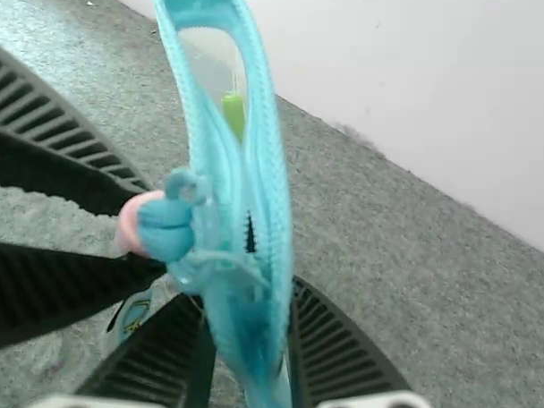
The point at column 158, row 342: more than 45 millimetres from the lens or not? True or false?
true
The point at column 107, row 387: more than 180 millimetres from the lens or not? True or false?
false
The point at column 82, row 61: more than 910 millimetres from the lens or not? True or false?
false
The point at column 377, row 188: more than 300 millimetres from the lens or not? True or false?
true
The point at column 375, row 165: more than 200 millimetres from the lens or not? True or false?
true
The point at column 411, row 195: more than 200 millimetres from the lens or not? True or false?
true
